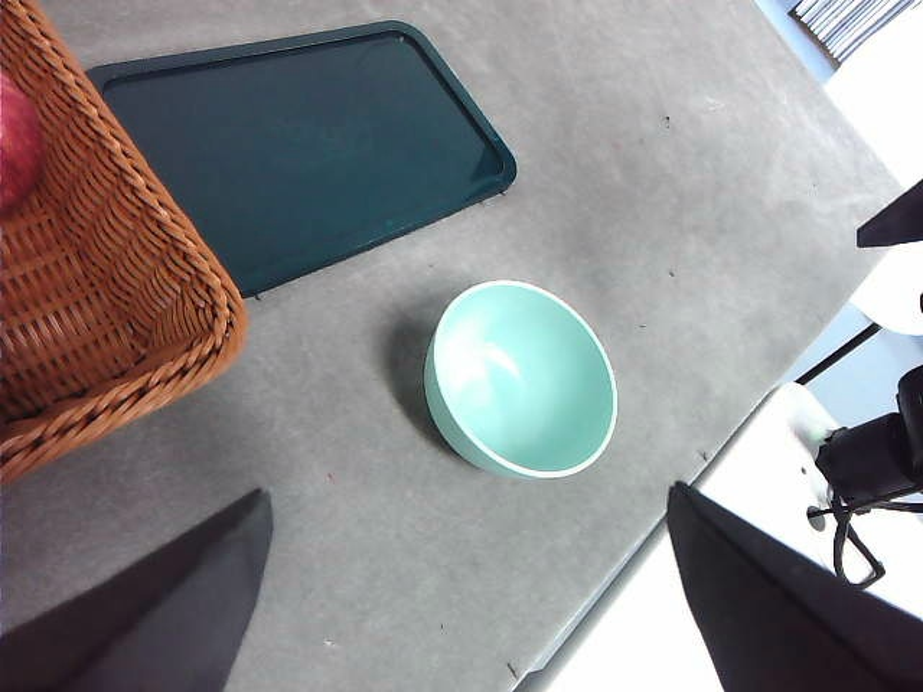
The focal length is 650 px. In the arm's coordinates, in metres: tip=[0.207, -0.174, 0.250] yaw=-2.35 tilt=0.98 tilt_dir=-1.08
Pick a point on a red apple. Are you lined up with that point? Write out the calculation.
Red apple: pixel (20, 133)
Spot straight below the gripper: (274, 658)
Gap right in the picture ≈ -0.151 m
Gap up in the picture ≈ 0.187 m
Picture right, in the arm's axes = (cos(yaw), sin(yaw)) = (cos(-2.35), sin(-2.35)) = (-0.703, -0.711)
Picture up, in the arm's axes = (-sin(yaw), cos(yaw)) = (0.711, -0.703)
Move = gap right * picture right + gap up * picture up = -0.151 * (-0.703, -0.711) + 0.187 * (0.711, -0.703) = (0.239, -0.024) m
New position = tip + move = (0.207, -0.174) + (0.239, -0.024) = (0.446, -0.198) m
Length of the move = sqrt(0.239^2 + (-0.024)^2) = 0.240 m
Lined up (within 0.02 m)? 0.240 >= 0.02, so no
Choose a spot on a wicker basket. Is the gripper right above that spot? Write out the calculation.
Wicker basket: pixel (123, 313)
Spot straight below the gripper: (274, 658)
Gap right in the picture ≈ -0.102 m
Gap up in the picture ≈ 0.148 m
Picture right, in the arm's axes = (cos(yaw), sin(yaw)) = (cos(-2.35), sin(-2.35)) = (-0.703, -0.711)
Picture up, in the arm's axes = (-sin(yaw), cos(yaw)) = (0.711, -0.703)
Move = gap right * picture right + gap up * picture up = -0.102 * (-0.703, -0.711) + 0.148 * (0.711, -0.703) = (0.177, -0.032) m
New position = tip + move = (0.207, -0.174) + (0.177, -0.032) = (0.384, -0.206) m
Length of the move = sqrt(0.177^2 + (-0.032)^2) = 0.180 m
Lined up (within 0.02 m)? 0.180 >= 0.02, so no
